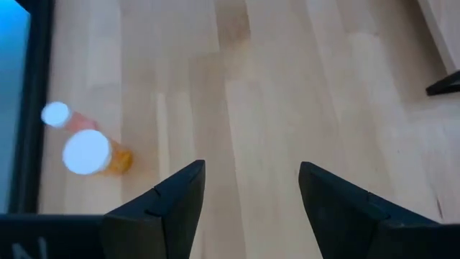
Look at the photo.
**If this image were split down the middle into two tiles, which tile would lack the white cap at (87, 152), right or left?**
right

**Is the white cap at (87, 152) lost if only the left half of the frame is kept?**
no

